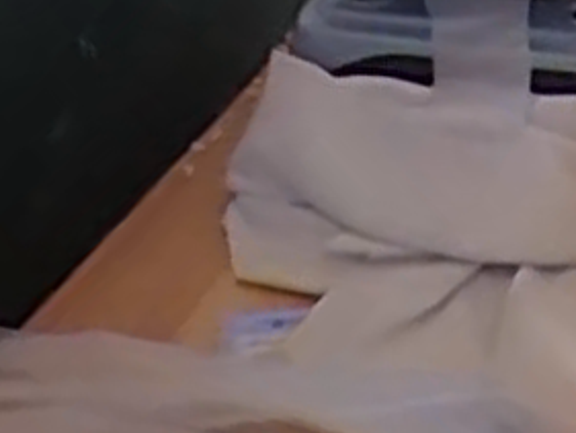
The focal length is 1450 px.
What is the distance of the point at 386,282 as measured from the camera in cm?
80.6

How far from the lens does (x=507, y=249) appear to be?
2.590 feet

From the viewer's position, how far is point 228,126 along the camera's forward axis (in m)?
0.976

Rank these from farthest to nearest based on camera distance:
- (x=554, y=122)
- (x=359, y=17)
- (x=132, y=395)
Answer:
(x=359, y=17)
(x=554, y=122)
(x=132, y=395)

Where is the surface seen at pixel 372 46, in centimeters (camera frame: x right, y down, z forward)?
(5.2, -10.6, 89.6)

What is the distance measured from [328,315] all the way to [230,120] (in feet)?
0.745

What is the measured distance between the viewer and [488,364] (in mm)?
720

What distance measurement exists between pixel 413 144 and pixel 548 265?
120mm

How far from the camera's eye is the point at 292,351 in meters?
0.771

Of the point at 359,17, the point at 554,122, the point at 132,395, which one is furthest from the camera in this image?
the point at 359,17

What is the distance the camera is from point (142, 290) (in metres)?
0.842

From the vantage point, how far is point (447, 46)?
85.0cm

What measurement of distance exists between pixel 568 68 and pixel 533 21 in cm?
3.5

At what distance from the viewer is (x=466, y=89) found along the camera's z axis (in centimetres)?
83.9

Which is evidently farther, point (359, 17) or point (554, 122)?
point (359, 17)

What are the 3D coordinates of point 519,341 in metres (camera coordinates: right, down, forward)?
(0.116, 0.063, 0.723)

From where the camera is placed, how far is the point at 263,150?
88.3 centimetres

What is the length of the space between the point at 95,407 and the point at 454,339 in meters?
0.204

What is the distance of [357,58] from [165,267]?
175 mm

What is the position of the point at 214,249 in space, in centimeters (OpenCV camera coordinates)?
(-4.4, 2.0, 89.0)

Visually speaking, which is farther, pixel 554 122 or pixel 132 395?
pixel 554 122

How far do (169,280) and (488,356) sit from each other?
8.54 inches
